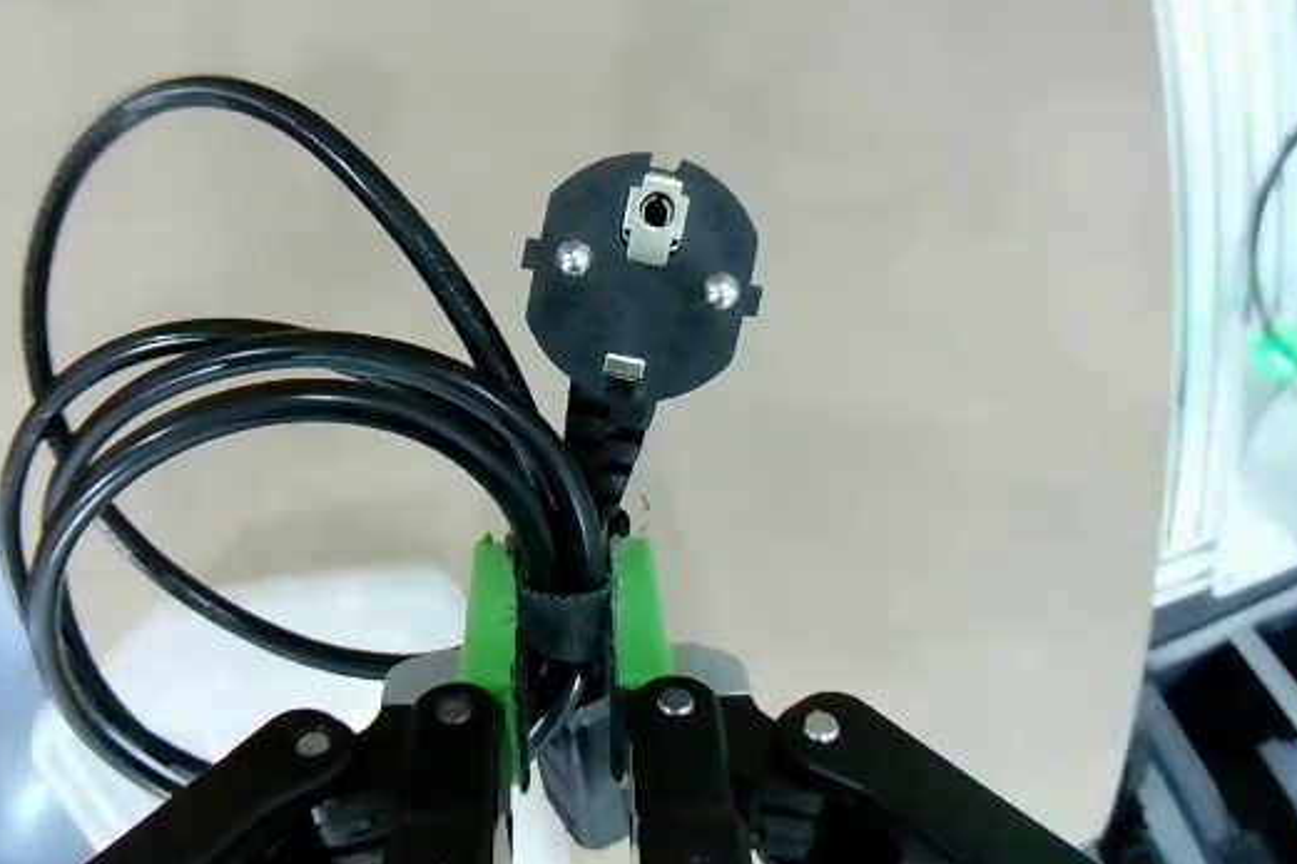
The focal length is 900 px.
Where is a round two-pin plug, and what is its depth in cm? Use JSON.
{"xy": [638, 267], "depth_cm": 13.0}
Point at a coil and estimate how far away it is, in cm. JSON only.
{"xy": [309, 404], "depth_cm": 13.7}
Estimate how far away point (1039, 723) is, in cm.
45.7
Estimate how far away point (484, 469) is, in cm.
13.9
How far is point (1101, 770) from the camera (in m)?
0.48
